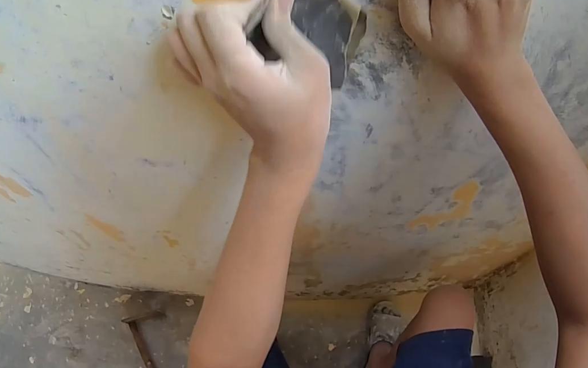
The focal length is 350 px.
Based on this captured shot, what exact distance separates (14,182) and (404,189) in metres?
0.614

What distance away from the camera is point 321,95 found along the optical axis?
23.2 cm

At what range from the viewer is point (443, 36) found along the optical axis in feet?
0.654

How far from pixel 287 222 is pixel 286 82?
11.5cm

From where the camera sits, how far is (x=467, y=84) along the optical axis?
0.761 feet

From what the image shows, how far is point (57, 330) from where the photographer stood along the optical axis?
97.3 cm

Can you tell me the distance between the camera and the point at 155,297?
1.063 m

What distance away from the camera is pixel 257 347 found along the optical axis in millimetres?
316

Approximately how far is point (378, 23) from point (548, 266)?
254mm

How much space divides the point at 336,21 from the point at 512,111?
148mm

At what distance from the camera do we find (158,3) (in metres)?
0.215

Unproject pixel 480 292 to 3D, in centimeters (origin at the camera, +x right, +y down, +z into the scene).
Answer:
(59.3, 34.6, 95.5)

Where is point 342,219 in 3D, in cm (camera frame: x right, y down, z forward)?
(7.5, 5.4, 53.1)

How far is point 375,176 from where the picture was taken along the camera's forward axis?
0.425 meters

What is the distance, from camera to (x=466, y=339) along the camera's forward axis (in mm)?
505

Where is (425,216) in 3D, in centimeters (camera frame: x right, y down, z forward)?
(20.7, 5.2, 52.1)
